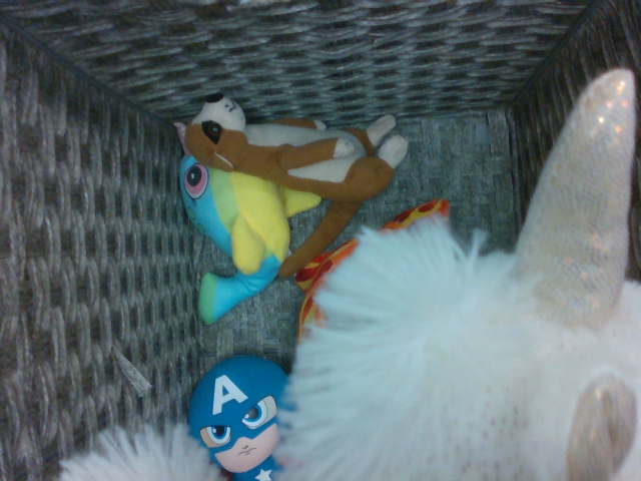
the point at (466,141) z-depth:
30 cm.
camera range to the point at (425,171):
30 cm.
